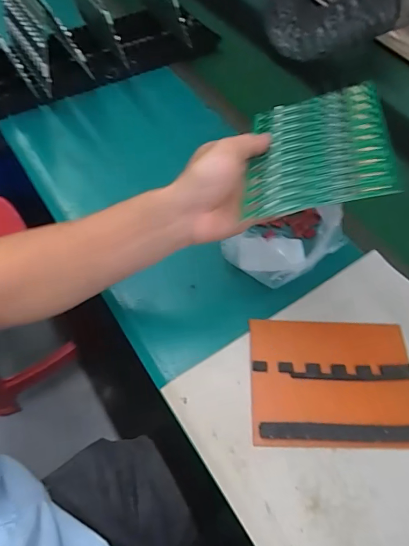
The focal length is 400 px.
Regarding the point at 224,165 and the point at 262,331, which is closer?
the point at 224,165

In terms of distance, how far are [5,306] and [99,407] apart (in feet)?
2.838

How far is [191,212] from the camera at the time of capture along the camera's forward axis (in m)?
0.339

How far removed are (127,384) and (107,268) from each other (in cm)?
90.2

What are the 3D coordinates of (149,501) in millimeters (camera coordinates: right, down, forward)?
(-71, 299, 527)

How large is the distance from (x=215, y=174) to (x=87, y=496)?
1.386 feet

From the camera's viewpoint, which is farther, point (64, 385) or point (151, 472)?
point (64, 385)

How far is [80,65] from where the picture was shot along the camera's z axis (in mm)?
658

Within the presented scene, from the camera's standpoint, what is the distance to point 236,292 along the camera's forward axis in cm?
46.7

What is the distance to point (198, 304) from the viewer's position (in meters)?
0.462

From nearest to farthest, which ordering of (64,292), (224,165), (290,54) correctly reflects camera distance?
(224,165)
(64,292)
(290,54)

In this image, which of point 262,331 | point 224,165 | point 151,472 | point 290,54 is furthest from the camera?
point 290,54

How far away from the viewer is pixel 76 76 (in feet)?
2.211

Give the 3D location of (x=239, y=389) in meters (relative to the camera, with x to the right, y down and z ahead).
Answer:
(0.036, 0.118, 0.403)

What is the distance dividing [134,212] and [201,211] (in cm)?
5.8

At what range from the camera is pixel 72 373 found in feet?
3.884

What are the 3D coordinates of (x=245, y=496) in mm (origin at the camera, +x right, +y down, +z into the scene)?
(37, 198, 353)

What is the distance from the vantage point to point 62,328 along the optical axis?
3.953ft

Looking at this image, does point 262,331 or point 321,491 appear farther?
point 262,331

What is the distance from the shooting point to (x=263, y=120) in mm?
420

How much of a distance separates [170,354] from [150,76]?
507mm

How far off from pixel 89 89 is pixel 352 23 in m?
0.441

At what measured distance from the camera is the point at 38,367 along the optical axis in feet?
3.386
